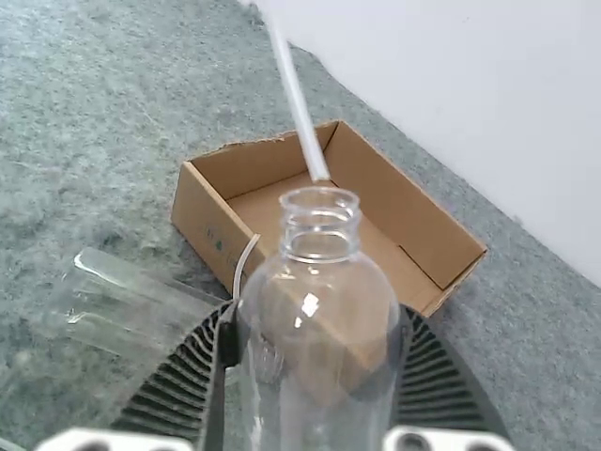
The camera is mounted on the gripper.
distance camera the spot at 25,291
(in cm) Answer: It's 21.3 centimeters away.
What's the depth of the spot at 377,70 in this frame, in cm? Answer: It's 47.4 centimeters away.
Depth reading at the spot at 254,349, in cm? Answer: The spot at 254,349 sits about 11.4 centimeters away.
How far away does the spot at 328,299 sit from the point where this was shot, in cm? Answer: About 10.8 centimeters.
